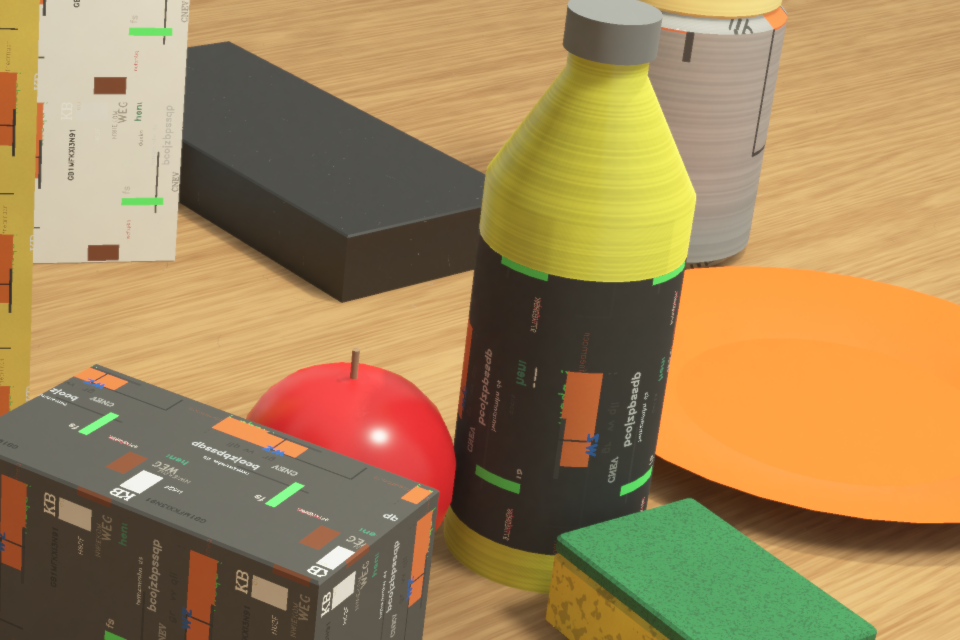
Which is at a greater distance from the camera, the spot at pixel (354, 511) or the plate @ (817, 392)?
The plate @ (817, 392).
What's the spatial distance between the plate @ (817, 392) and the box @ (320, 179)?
About 23.8 centimeters.
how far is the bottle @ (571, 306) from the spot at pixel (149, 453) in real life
About 14.5 centimeters.
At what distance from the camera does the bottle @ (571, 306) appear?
About 70.4 centimeters.
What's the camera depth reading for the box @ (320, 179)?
About 98.0 centimeters.
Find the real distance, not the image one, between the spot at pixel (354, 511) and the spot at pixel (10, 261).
About 20.7 centimeters.
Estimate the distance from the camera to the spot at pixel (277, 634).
About 60.2 centimeters.
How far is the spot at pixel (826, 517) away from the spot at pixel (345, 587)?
About 26.9 centimeters.
